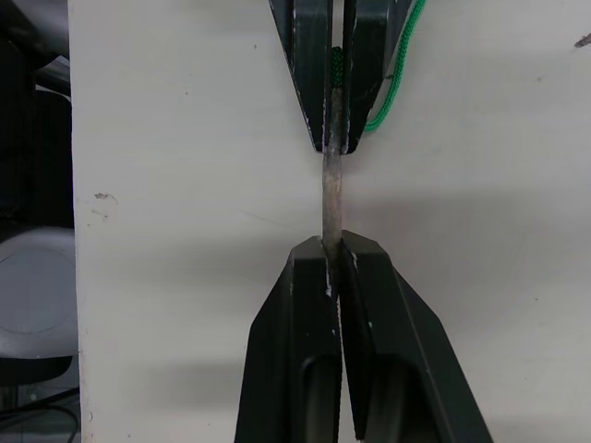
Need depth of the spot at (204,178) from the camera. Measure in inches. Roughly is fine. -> 4 in
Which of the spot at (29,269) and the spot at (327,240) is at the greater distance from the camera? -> the spot at (29,269)
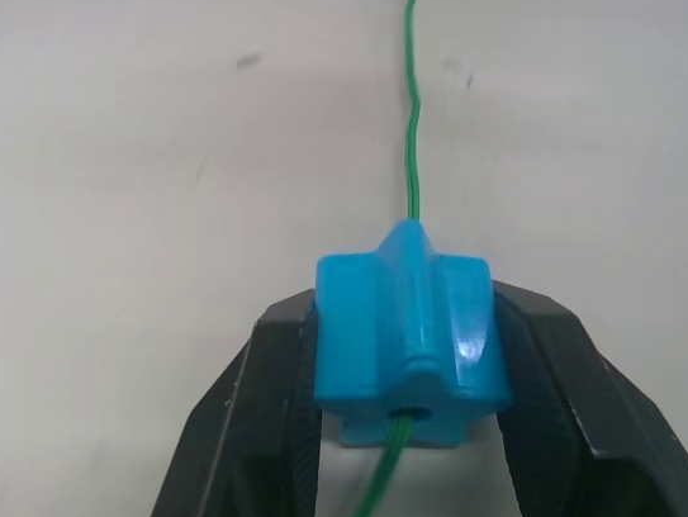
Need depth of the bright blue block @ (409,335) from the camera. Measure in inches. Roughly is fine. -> 3 in
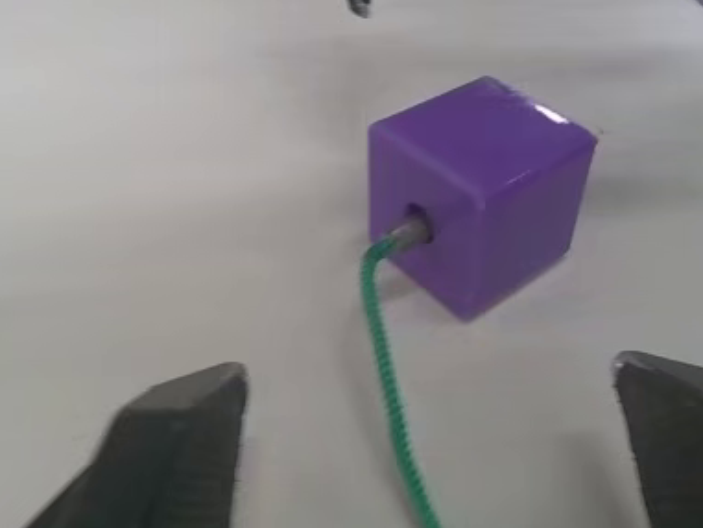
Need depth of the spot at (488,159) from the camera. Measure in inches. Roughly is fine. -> 5 in
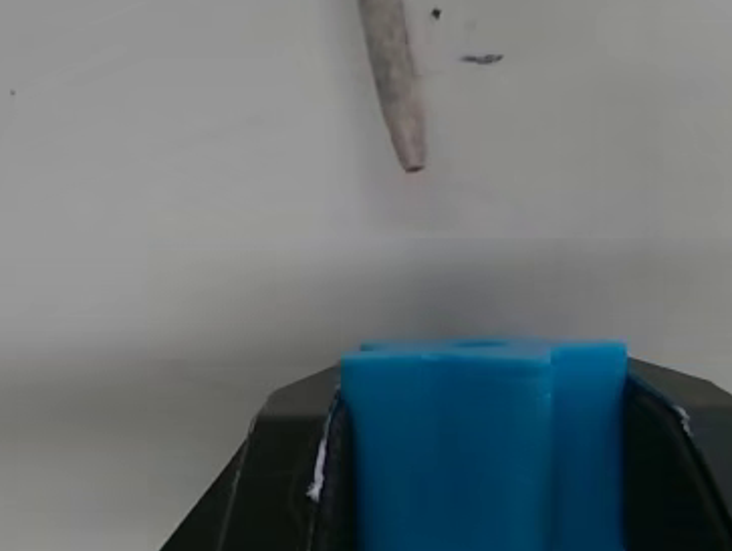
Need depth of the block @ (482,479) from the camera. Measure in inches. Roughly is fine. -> 3 in
